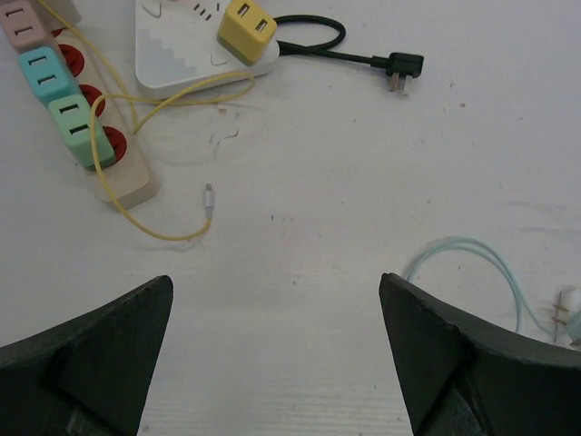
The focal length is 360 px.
Roughly where is the teal charger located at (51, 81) relative to the camera, in inches? Use x right, y down, z forward for the axes and give x, y, z.
=> (-7.0, -4.0, 10.0)
